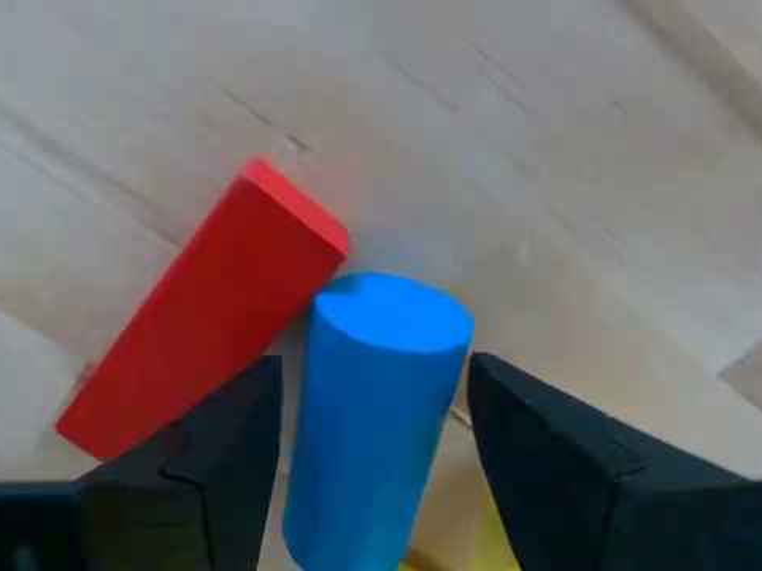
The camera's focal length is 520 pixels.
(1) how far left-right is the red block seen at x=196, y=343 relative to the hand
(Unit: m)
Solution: left 0.038 m
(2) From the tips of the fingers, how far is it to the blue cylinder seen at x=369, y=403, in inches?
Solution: around 0.8 in
